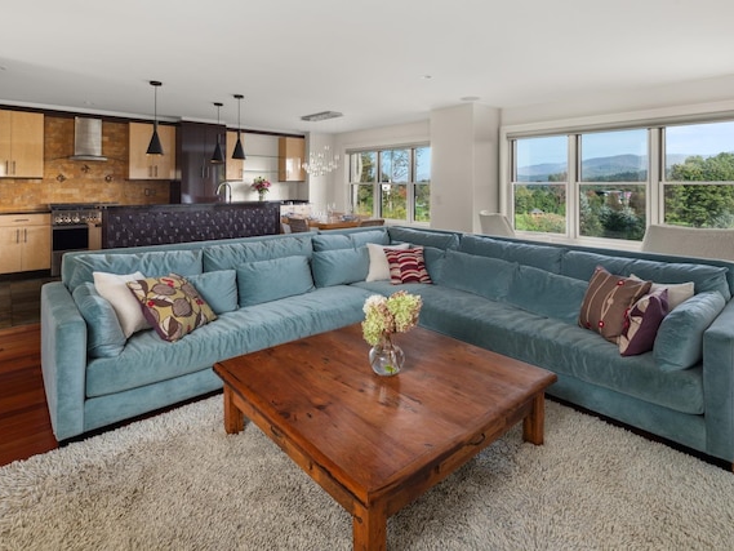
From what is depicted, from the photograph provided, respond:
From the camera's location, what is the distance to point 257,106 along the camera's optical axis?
673cm

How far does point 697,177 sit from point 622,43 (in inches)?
84.1

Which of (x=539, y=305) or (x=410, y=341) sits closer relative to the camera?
(x=410, y=341)

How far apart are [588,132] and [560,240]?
1408mm

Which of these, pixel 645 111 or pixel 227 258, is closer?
pixel 227 258

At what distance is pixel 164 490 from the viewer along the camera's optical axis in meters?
1.98

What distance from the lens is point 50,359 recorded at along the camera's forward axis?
2428 millimetres

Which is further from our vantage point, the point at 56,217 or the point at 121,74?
the point at 56,217

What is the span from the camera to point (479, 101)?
6.00 meters

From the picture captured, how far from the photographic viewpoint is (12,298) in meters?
5.47

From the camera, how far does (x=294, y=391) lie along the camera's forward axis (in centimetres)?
203

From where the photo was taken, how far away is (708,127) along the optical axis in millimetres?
4781

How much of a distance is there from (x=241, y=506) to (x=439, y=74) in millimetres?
4348

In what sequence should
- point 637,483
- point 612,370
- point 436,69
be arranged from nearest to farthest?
point 637,483 < point 612,370 < point 436,69

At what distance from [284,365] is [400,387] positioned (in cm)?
62

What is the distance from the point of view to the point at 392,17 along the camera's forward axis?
324 centimetres

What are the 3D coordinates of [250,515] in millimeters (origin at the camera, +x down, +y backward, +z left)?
(945, -1817, 456)

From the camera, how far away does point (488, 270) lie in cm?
363

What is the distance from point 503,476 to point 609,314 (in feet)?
4.00

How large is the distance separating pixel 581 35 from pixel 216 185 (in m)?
6.34

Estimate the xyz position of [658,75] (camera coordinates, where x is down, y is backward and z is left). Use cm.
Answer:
(-206, -459, -300)

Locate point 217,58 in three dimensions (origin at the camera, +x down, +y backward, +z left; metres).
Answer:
(-2.03, -4.34, 1.40)

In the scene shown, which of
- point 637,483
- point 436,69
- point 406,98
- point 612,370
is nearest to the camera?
point 637,483
